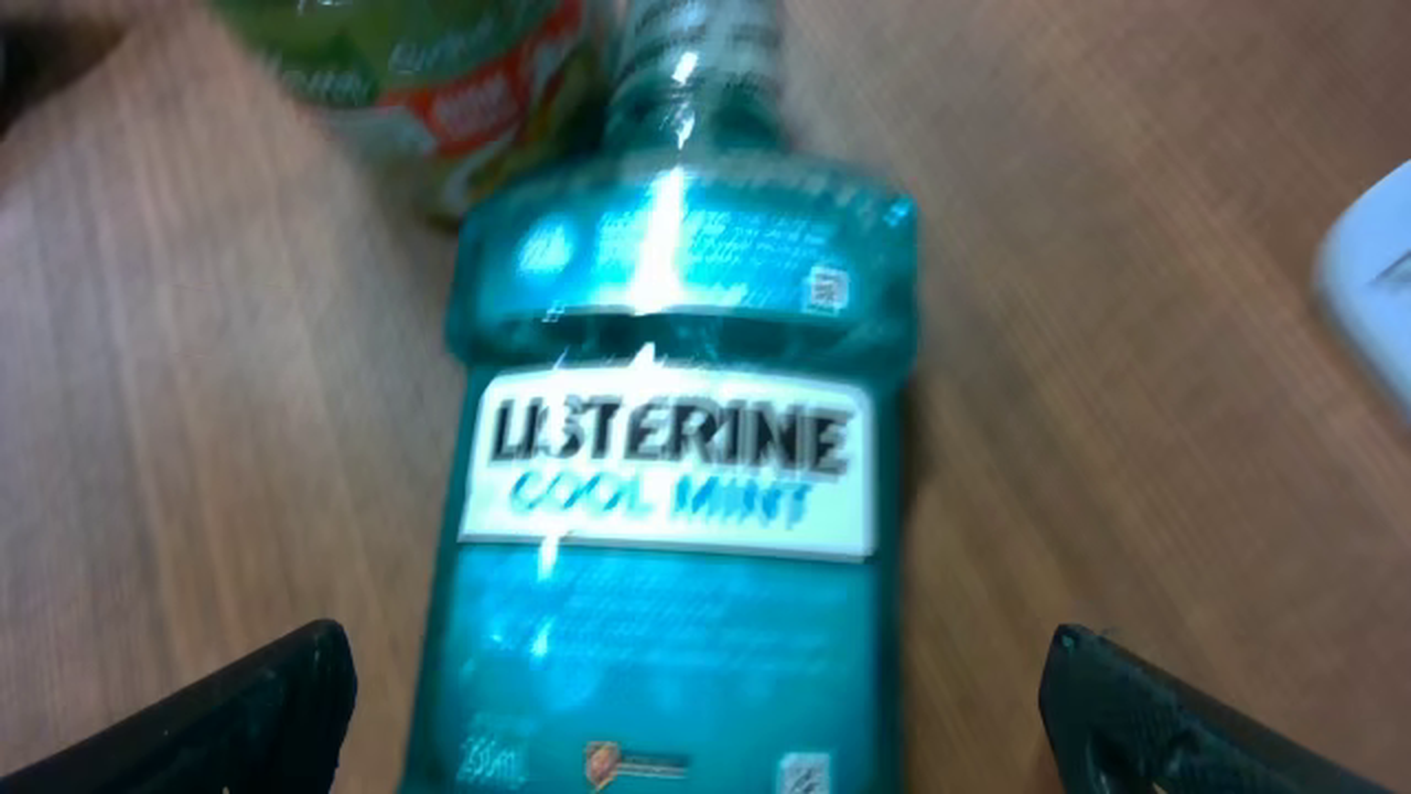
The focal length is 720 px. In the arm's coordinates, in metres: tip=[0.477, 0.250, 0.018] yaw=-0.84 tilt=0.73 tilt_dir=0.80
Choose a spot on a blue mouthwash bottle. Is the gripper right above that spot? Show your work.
Blue mouthwash bottle: pixel (664, 638)
Where the gripper would land: (696, 657)
Gap right in the image: about -0.004 m
Gap up in the image: about 0.003 m
Image right, in the arm's axes = (cos(yaw), sin(yaw)) = (cos(-0.84), sin(-0.84)) = (0.667, -0.745)
Image up, in the arm's axes = (-sin(yaw), cos(yaw)) = (0.745, 0.667)
Move = gap right * image right + gap up * image up = -0.004 * (0.667, -0.745) + 0.003 * (0.745, 0.667) = (0.000, 0.005) m
Goal = tip + move = (0.477, 0.250) + (0.000, 0.005) = (0.477, 0.255) m
Length of the move = sqrt(0.000^2 + 0.005^2) = 0.005 m
Lined up (within 0.02 m)? 0.005 < 0.02, so yes
